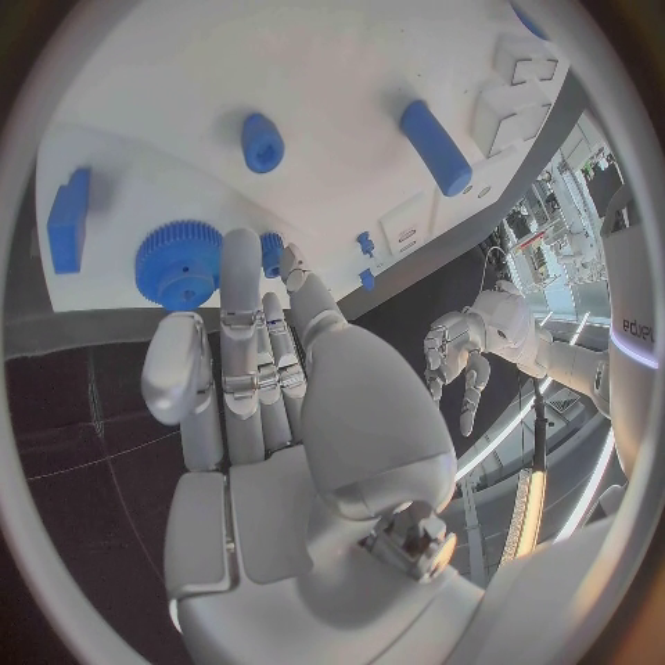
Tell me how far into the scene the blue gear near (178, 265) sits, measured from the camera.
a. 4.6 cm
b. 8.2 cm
b. 8.2 cm
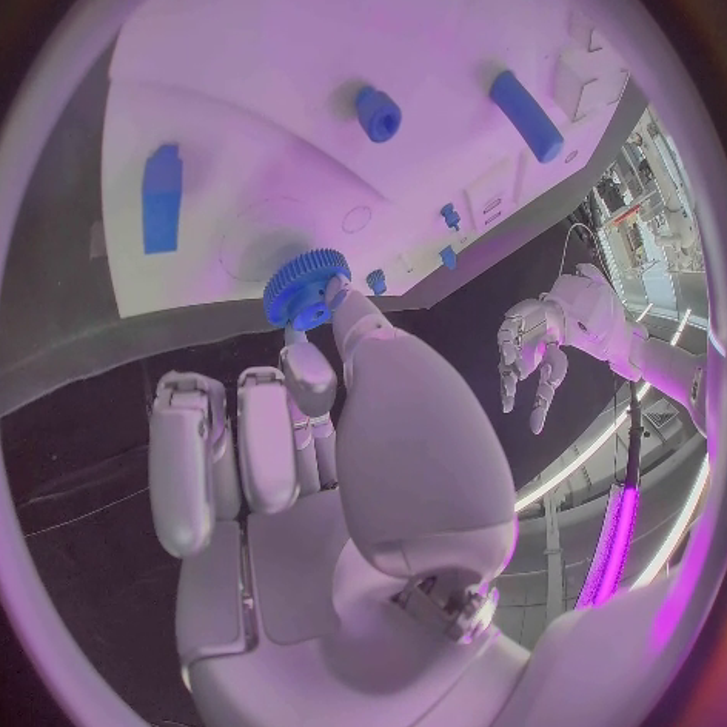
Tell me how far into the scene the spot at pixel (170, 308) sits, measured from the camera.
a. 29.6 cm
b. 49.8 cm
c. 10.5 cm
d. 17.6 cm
c. 10.5 cm
